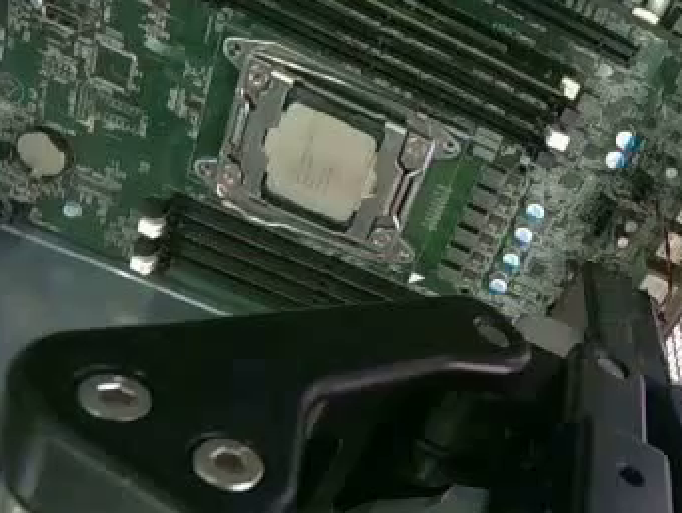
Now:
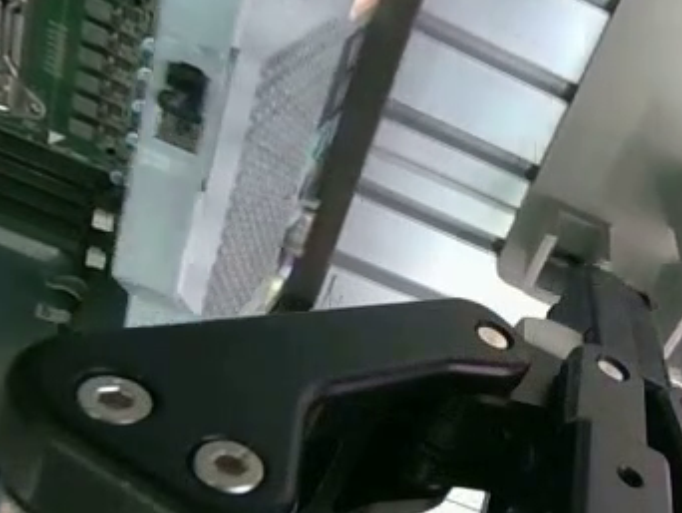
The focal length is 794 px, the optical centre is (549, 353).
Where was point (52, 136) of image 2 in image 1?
[413, 278]
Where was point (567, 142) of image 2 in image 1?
out of view
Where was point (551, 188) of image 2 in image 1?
out of view
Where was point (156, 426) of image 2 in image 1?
on the gripper
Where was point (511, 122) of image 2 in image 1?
out of view
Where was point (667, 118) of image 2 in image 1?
out of view
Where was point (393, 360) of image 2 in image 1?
on the gripper
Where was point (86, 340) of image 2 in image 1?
on the gripper
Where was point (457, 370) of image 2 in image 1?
on the gripper
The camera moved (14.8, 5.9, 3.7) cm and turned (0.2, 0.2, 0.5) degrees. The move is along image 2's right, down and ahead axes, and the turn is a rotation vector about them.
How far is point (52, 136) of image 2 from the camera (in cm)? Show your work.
Same point in image 1: (413, 278)
Lens distortion: too large to triangulate
Depth by eye ≈ 33.4 cm
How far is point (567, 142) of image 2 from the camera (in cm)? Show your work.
Same point in image 1: out of view, so can't triangulate
Depth by eye ≈ 34.2 cm
